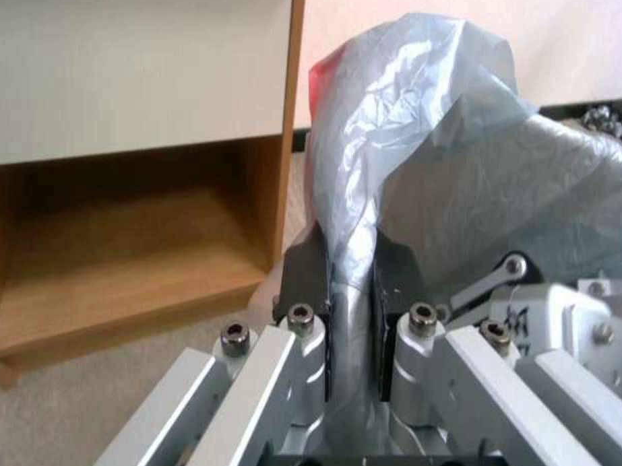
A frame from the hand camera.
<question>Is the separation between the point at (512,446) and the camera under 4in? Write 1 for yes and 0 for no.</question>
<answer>1</answer>
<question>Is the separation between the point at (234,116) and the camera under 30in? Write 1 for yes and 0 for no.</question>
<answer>1</answer>
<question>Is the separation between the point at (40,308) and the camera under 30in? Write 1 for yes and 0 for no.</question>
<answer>1</answer>
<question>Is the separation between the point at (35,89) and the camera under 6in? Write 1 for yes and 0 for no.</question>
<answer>0</answer>
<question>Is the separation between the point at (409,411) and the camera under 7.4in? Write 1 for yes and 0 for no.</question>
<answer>1</answer>
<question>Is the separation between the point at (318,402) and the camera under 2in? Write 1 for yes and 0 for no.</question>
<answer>0</answer>
